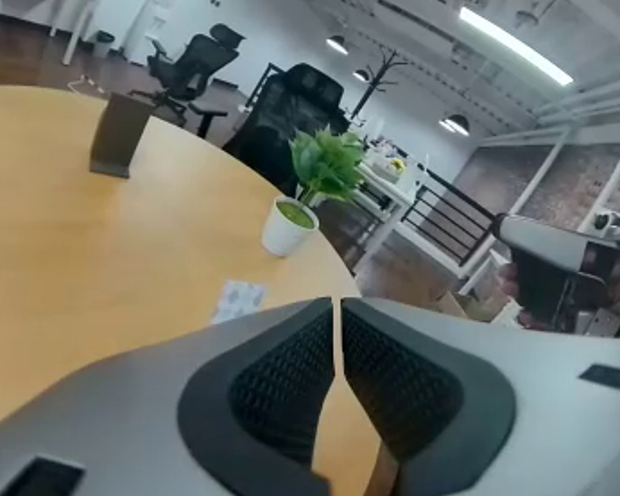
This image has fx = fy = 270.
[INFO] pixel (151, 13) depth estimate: 2.406 meters.
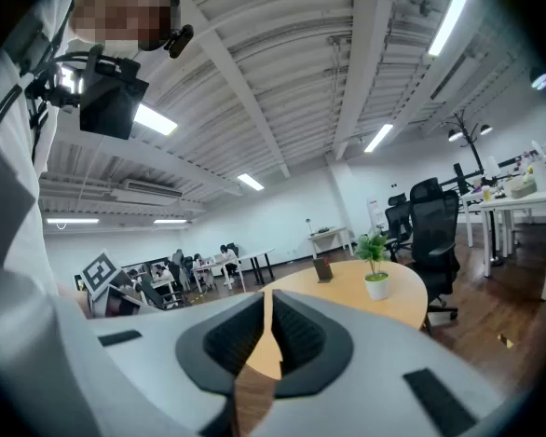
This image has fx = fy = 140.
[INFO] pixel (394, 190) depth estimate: 3.685 meters.
